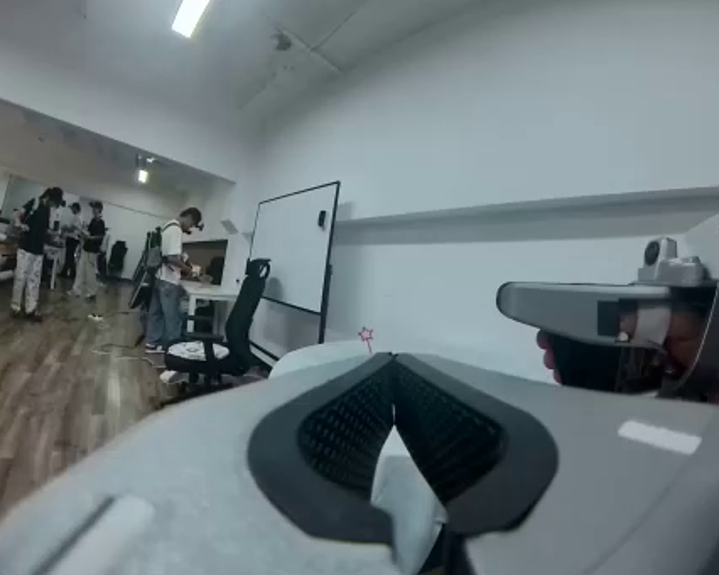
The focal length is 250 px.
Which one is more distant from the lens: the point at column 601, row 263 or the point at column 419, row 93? The point at column 419, row 93.
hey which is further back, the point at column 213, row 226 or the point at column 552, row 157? The point at column 213, row 226.
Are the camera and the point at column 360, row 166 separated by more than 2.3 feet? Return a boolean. True
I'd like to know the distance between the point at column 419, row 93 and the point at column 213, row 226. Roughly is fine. 15 feet.
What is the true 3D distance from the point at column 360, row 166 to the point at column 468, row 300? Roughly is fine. 4 feet.
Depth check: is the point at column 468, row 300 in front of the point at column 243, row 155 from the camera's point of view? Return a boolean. True
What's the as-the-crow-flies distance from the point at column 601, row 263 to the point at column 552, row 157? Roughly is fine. 2 feet.
